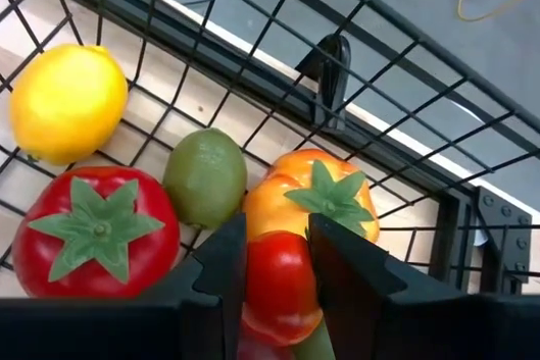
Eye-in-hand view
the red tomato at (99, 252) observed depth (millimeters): 128
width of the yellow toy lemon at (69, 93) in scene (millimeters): 64
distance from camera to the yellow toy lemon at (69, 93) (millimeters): 160
